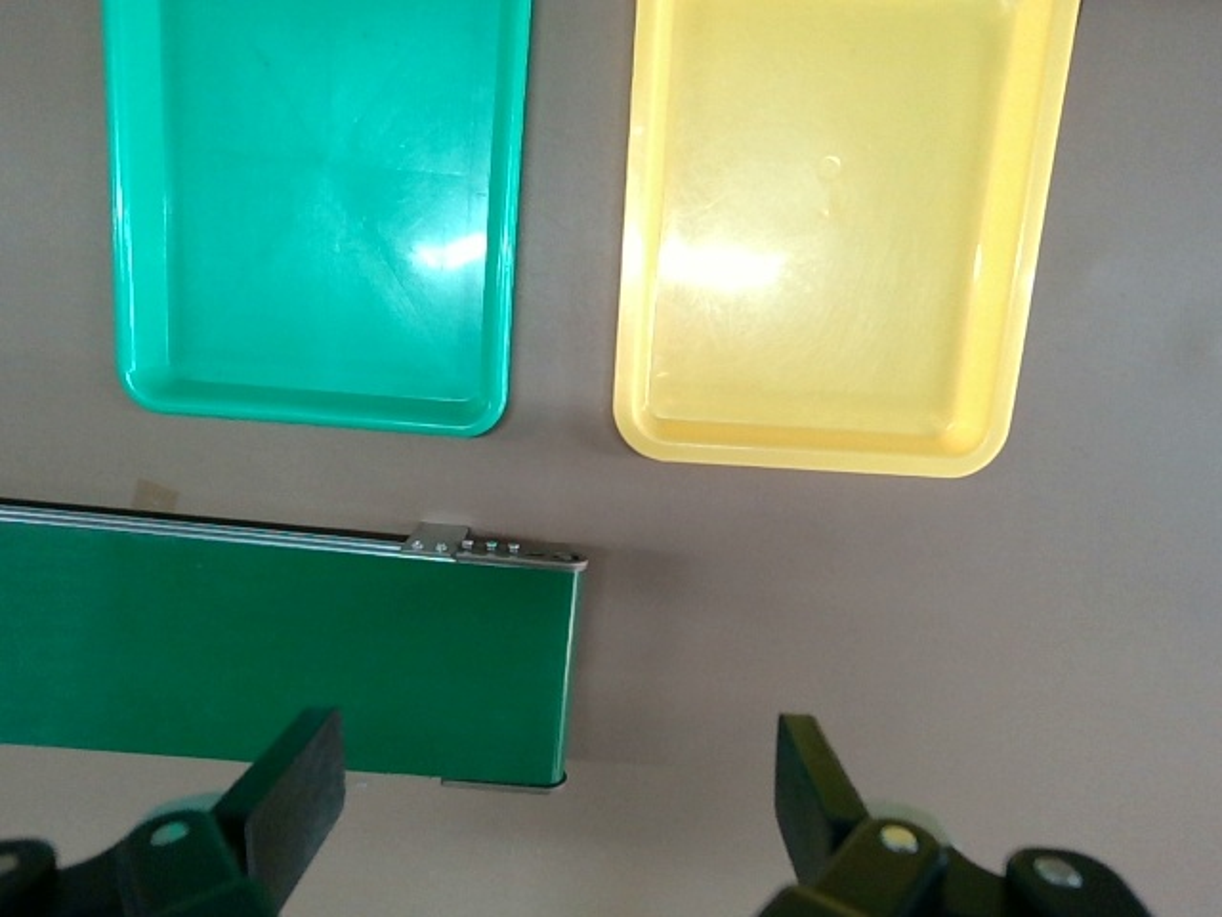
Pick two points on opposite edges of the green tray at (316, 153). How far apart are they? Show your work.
Physical size ≈ 25.3 cm
Edge pixels: (113, 217), (516, 217)
Size in pixels = 516 - 113 = 403 px
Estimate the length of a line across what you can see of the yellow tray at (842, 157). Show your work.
Physical size ≈ 26.1 cm
Edge pixels: (627, 215), (1037, 240)
Size in pixels = √((1037 - 627)² + (240 - 215)²) = 411 px
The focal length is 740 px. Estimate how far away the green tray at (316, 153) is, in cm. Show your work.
Depth = focal length × physical size / size in pixels = 740 × 25.3 / 403 = 46.5 cm
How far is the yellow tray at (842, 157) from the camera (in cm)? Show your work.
Depth = focal length × physical size / size in pixels = 740 × 26.1 / 411 = 47.0 cm
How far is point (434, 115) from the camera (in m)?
0.472
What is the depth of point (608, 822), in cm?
57.1
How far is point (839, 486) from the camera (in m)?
0.523
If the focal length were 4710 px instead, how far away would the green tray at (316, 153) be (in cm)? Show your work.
Depth = focal length × physical size / size in pixels = 4710 × 25.3 / 403 = 295.7 cm
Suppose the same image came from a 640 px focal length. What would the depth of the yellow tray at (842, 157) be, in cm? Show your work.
Depth = focal length × physical size / size in pixels = 640 × 26.1 / 411 = 40.6 cm
